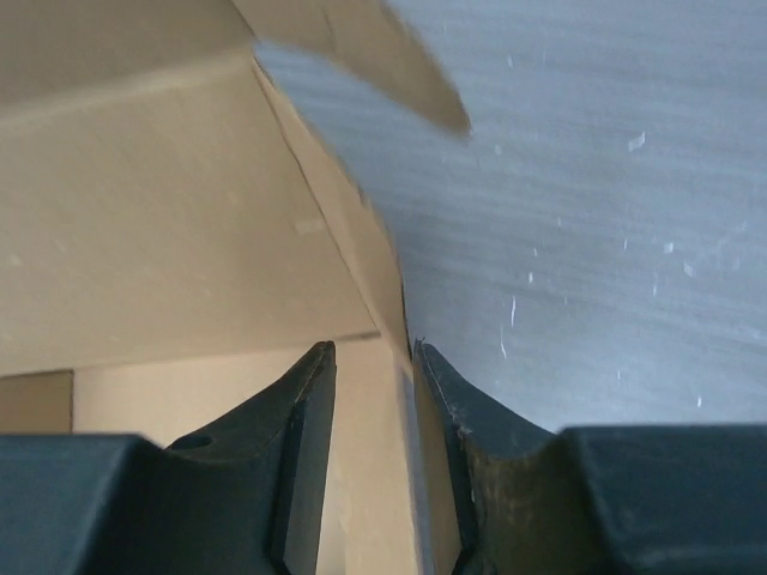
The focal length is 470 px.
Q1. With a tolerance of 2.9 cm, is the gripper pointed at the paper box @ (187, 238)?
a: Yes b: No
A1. b

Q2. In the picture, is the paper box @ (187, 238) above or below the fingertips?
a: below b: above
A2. b

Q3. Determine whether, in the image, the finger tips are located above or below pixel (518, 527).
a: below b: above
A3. b

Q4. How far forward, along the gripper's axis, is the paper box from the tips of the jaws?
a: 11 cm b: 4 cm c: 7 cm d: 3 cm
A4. b

